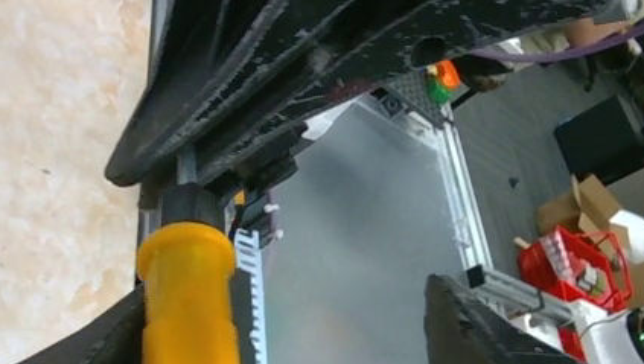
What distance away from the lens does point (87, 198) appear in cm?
53.6

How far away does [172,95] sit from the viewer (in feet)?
0.533

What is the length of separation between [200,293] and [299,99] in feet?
0.198

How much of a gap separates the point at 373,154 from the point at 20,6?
19.27 inches

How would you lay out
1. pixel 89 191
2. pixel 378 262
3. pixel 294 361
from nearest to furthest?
pixel 89 191 → pixel 294 361 → pixel 378 262

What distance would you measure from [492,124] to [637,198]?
111.4 cm

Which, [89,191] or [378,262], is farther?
[378,262]

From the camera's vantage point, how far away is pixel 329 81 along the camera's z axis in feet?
0.516

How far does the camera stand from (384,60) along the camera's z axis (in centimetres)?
15.8

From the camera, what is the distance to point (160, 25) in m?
0.710

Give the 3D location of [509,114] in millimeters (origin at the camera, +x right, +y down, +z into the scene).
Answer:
(1075, -383, 3847)

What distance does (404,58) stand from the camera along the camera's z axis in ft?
0.519

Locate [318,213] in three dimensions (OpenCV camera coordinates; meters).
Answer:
(-0.004, 0.037, 0.757)

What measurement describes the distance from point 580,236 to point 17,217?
10.014 feet

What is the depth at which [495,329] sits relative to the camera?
0.359ft

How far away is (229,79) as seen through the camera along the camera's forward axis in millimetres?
151

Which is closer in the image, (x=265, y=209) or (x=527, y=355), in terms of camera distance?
(x=527, y=355)

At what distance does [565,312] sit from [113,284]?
79.5 centimetres

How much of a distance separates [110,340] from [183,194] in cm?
4.3

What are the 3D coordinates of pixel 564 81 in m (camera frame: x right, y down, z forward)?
(1.812, -0.750, 5.025)

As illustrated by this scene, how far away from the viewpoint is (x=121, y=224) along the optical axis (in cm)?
54.8

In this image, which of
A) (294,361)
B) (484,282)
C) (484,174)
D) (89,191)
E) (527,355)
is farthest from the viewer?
(484,174)

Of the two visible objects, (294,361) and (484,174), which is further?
(484,174)
